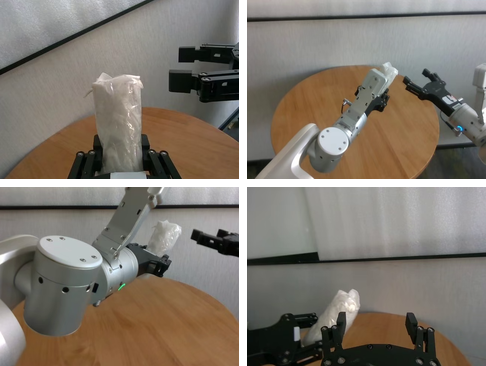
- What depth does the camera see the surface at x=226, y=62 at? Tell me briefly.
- It's roughly 20.3 cm from the lens.
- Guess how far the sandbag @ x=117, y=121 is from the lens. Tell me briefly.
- 14.9 cm.
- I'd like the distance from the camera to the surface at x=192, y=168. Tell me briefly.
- Somewhere near 33.2 cm.
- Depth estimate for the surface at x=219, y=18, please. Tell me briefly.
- Approximately 89.3 cm.
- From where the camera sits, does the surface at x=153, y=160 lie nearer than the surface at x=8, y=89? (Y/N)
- Y.
